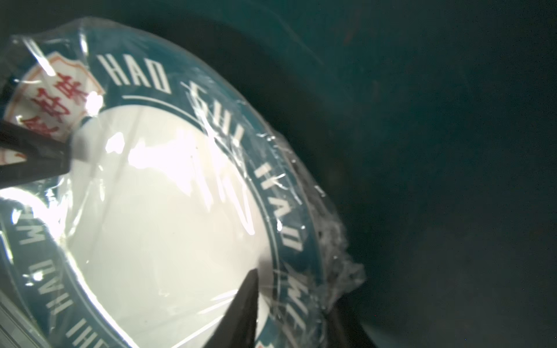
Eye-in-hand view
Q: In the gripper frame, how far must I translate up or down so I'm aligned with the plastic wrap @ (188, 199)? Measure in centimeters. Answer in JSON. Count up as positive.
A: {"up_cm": 3.4}
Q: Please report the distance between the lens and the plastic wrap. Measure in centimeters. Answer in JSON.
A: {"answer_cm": 9.5}
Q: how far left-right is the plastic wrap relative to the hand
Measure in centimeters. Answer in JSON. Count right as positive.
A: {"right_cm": -4.9}
